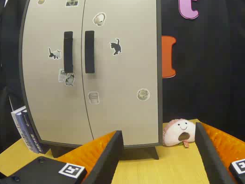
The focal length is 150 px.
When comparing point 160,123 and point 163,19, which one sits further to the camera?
point 163,19

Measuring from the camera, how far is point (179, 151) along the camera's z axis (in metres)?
0.721

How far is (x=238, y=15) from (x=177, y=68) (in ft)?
2.099

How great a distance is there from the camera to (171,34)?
930 millimetres

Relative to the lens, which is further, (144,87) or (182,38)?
(182,38)

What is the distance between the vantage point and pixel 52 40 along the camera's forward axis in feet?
1.546

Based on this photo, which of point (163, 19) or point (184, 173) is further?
point (163, 19)

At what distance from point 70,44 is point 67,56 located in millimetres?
43

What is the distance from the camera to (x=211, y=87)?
988mm

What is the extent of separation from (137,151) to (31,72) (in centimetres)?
67.8

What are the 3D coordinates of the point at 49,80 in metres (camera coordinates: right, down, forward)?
(-0.277, -0.038, 0.516)

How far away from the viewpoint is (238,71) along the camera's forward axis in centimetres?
77.5

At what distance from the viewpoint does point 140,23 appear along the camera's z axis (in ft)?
1.482

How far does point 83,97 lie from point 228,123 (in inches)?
40.11

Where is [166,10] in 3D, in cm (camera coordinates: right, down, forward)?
(29.3, -64.7, 87.5)

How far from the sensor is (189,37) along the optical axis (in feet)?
3.094

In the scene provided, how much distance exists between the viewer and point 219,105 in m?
0.952
